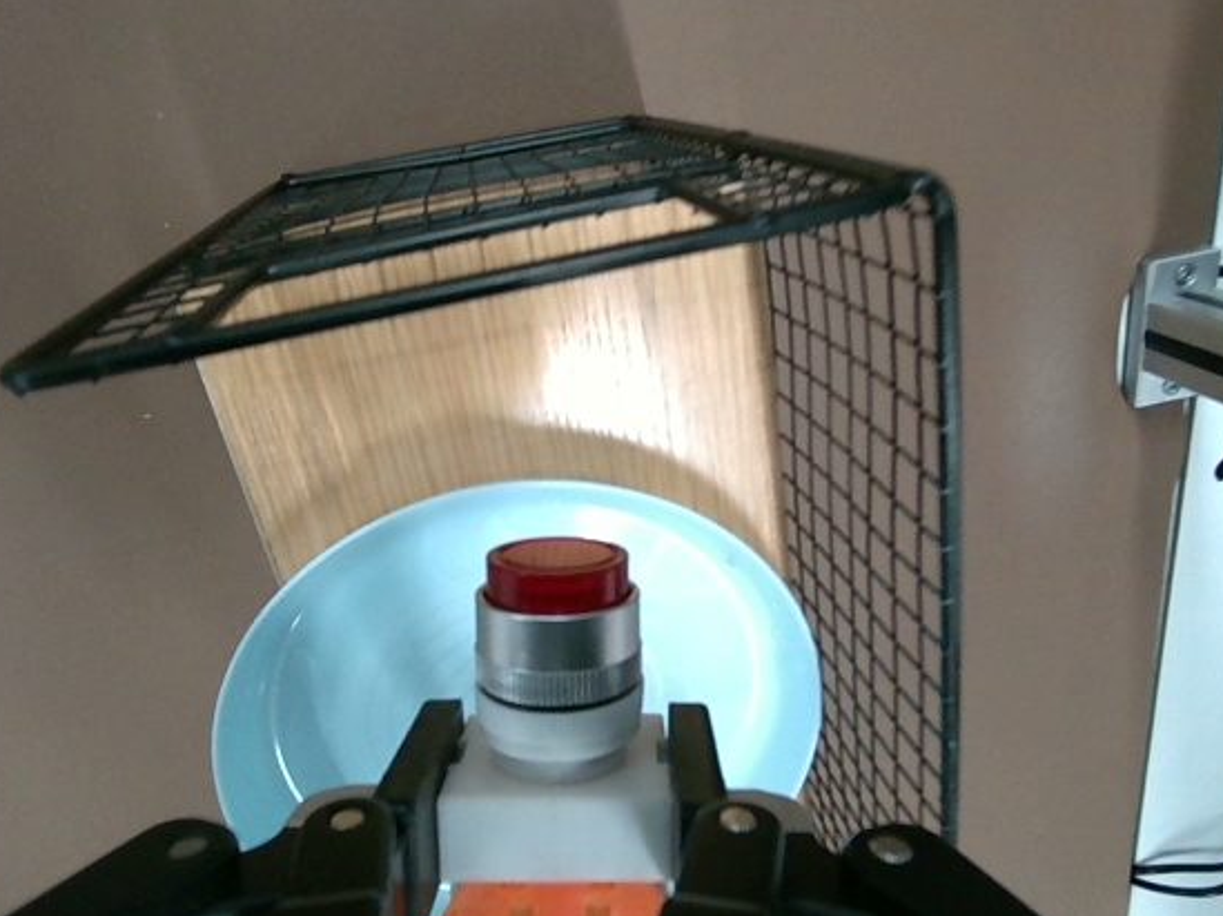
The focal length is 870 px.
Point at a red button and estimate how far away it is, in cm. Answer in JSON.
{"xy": [544, 578], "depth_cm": 13.3}
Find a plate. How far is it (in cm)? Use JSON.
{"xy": [366, 636], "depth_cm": 25.8}
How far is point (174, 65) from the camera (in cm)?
33.1
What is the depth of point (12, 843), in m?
0.452
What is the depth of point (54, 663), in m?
0.417
